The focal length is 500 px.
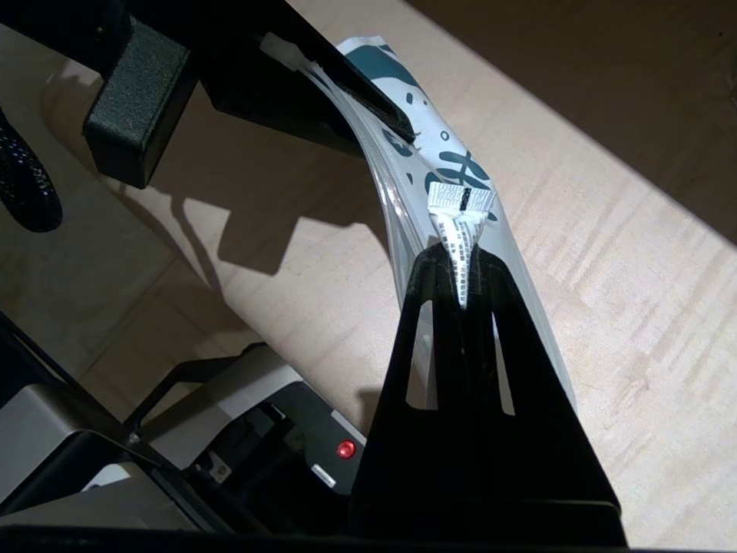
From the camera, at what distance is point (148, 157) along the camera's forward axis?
0.149m

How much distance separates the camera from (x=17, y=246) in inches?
48.49

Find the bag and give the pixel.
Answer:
(451, 176)

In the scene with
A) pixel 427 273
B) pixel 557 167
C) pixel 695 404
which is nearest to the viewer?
pixel 427 273

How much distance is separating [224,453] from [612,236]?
739 millimetres

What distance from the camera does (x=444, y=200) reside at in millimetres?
122

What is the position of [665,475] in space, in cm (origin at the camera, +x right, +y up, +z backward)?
(14.8, -9.9, -23.2)

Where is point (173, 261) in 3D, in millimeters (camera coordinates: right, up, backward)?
(-435, 34, -1153)

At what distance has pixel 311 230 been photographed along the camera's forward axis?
11.30 inches

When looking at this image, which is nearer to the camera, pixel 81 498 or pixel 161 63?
pixel 161 63

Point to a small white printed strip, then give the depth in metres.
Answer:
(461,223), 0.117 metres

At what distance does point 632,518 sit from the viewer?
0.229 metres

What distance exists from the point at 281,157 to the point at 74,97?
14.3 cm

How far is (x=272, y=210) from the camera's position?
0.293 metres

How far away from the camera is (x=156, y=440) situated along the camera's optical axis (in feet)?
2.617

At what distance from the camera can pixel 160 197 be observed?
306 mm

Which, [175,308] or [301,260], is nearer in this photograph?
[301,260]

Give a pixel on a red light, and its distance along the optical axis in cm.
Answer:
(345, 448), 78.7 cm

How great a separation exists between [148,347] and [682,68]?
110.7cm

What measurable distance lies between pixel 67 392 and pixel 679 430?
16.66 inches
